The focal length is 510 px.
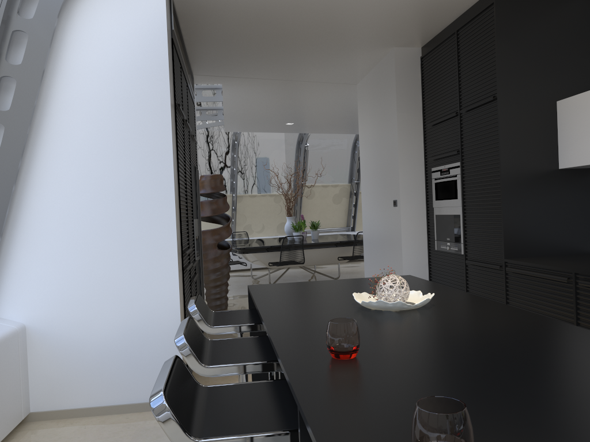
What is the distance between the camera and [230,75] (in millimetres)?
5955

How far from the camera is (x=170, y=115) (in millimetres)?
3387

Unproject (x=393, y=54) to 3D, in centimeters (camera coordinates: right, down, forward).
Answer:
(100, -169, 519)

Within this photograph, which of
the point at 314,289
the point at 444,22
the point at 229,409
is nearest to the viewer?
the point at 229,409

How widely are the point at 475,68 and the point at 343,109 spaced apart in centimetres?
414

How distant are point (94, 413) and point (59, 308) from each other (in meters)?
0.72

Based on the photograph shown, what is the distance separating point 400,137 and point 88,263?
10.6 feet

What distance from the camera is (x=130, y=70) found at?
3.35 m

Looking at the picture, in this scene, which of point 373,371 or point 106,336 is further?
point 106,336

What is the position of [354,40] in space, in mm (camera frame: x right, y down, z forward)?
(567, -1736, 4909)

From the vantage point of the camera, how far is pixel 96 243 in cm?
334

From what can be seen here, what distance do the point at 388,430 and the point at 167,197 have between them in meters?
2.69

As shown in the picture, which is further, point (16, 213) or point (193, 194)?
point (193, 194)

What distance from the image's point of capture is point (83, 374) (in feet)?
10.9

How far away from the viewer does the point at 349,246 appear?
8.98m

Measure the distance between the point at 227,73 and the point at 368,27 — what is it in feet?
6.37

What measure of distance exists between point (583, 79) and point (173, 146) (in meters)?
3.13

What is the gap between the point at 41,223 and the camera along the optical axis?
329 centimetres

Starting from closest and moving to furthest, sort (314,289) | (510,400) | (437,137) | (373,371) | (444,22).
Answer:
(510,400)
(373,371)
(314,289)
(444,22)
(437,137)

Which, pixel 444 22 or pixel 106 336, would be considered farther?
pixel 444 22

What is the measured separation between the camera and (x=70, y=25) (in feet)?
10.8

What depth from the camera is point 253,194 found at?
11.7 m

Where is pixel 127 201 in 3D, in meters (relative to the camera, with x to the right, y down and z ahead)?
(-1.10, -0.13, 3.36)
